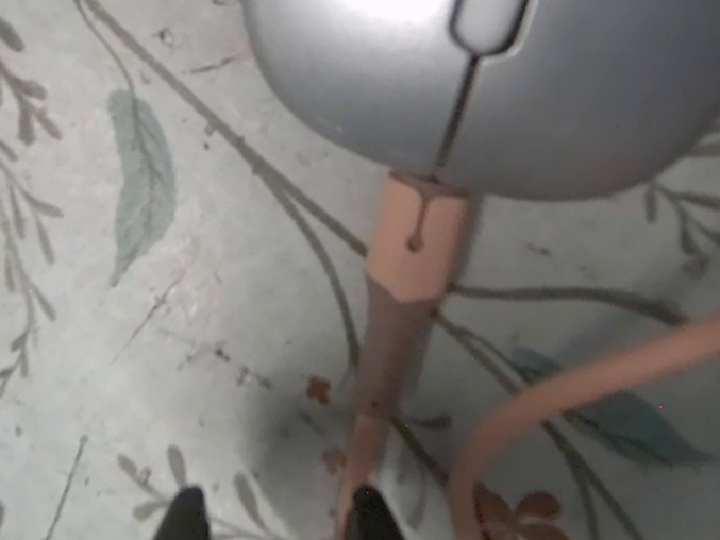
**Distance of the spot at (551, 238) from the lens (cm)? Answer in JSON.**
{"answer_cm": 9.9}

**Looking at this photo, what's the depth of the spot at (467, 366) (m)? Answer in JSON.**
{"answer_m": 0.106}

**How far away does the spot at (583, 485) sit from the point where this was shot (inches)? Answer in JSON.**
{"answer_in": 4.4}

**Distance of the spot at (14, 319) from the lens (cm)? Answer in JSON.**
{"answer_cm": 10.9}

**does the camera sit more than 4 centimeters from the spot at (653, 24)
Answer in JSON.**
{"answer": true}

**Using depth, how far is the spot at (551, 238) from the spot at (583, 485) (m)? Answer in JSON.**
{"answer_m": 0.034}

